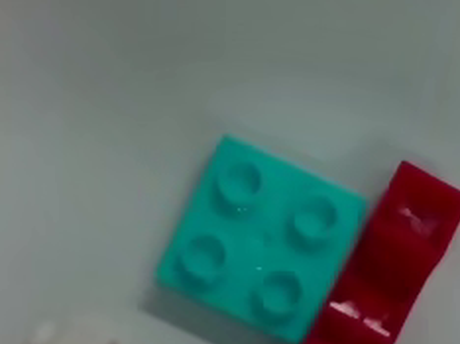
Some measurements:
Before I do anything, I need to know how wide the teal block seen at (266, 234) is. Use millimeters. 31 mm
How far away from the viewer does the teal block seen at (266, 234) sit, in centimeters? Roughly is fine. 23 cm
